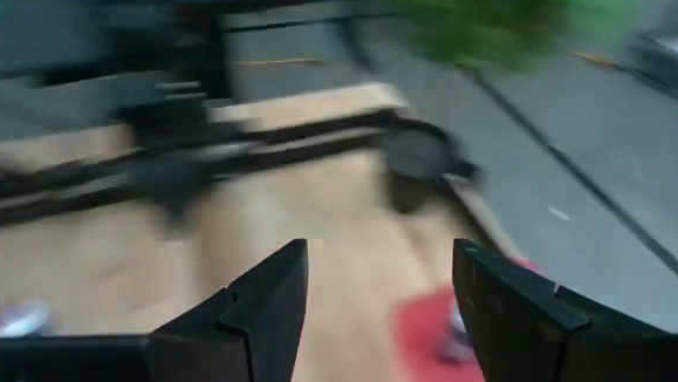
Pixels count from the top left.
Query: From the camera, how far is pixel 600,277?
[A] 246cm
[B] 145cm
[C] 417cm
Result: B
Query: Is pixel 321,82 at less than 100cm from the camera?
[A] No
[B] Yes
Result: A
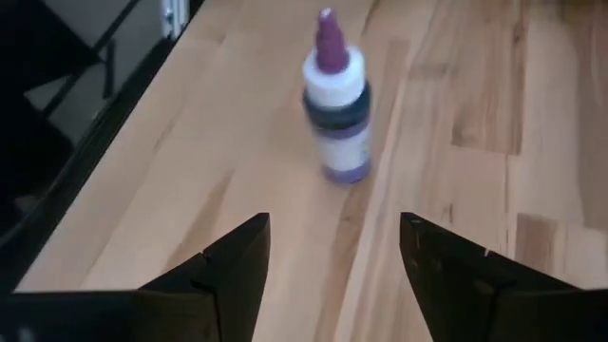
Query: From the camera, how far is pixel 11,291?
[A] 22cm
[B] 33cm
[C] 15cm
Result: A
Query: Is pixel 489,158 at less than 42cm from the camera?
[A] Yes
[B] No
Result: A
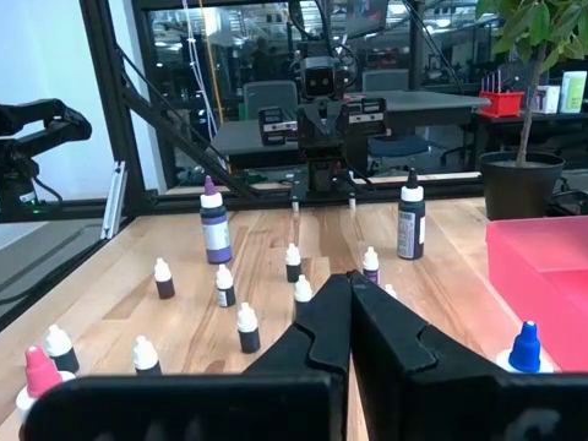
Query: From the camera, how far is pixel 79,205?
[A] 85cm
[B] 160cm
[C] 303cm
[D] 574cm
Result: A
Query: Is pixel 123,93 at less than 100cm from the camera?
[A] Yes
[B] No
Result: A
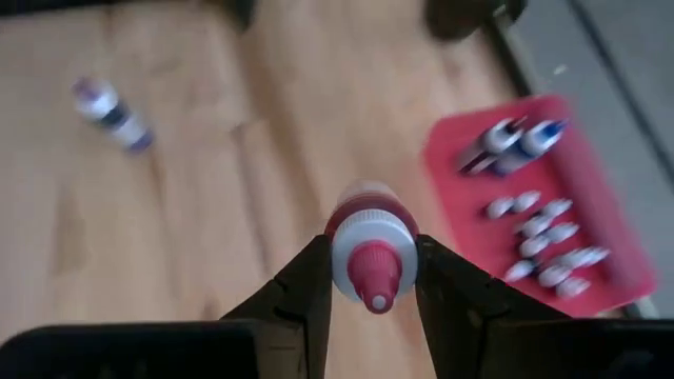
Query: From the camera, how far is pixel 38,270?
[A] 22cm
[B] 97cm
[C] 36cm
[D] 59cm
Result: C
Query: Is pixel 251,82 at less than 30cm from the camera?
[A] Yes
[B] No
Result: B
